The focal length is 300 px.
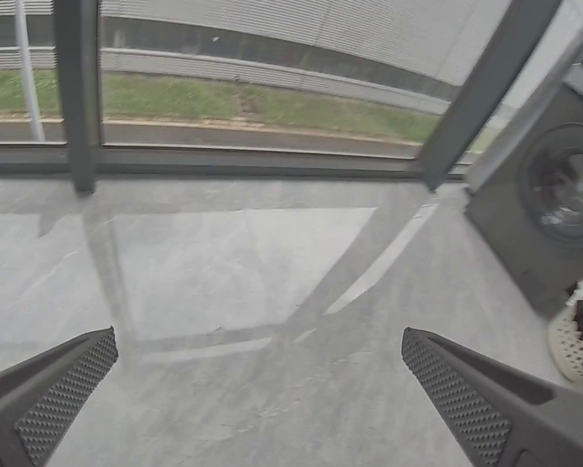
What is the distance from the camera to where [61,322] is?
1.874 ft

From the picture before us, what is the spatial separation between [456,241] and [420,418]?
2.584ft

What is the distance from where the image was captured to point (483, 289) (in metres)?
1.138

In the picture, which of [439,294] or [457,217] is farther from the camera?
[457,217]

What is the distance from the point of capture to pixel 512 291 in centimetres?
119.3

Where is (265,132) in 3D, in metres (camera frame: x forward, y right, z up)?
(1.029, -0.088, 0.353)

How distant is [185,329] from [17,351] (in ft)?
1.275

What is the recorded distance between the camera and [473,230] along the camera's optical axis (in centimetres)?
137.1

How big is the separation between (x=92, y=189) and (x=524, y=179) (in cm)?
164.6

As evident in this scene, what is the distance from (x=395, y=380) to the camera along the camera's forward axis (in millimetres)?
788

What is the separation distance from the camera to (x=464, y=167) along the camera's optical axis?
5.206 feet

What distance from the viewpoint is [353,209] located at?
116.4cm

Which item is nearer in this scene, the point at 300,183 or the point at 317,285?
the point at 317,285

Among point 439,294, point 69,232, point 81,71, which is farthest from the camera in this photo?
point 439,294

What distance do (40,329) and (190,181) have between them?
2.068ft

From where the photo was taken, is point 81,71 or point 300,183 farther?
point 300,183

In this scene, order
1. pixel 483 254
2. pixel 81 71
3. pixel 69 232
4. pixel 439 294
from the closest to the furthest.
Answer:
pixel 81 71, pixel 69 232, pixel 439 294, pixel 483 254

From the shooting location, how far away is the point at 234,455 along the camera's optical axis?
56.0 cm

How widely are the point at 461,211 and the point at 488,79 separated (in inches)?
25.03

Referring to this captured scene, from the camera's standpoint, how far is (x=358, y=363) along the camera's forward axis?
786mm

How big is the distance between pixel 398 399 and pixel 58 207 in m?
1.075

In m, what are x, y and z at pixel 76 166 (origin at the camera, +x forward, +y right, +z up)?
(0.705, -0.598, 0.170)

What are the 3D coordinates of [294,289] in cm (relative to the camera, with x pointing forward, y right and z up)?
(86.1, 1.0, -15.6)
